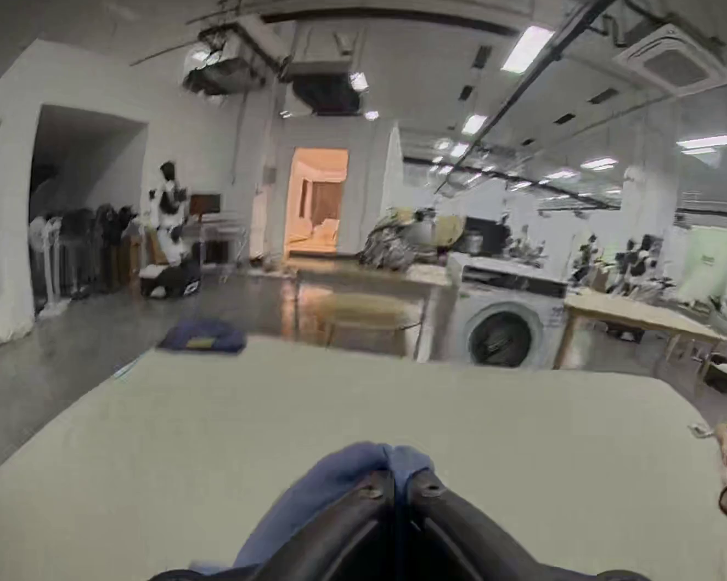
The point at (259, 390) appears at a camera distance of 71.5 centimetres.
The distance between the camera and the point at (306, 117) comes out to 592.1 centimetres.
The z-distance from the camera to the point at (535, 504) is 41.4 centimetres.
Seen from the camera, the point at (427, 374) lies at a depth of 90.5 centimetres.
